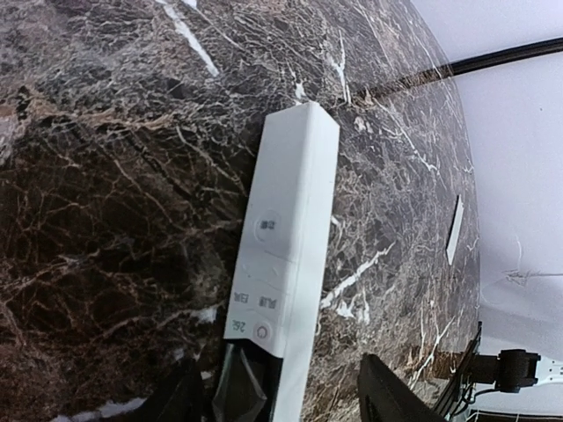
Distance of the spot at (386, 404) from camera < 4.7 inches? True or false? true
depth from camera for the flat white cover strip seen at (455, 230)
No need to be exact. 16 inches
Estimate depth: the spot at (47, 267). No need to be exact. 3 inches
